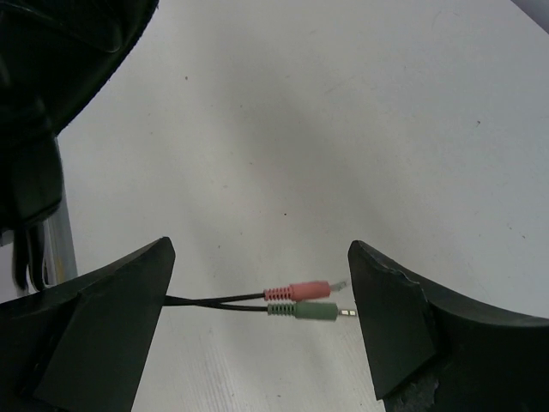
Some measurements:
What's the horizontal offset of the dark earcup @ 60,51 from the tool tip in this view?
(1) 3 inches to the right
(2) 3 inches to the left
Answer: (2) 3 inches to the left
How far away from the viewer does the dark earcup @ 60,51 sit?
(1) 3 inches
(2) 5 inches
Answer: (2) 5 inches
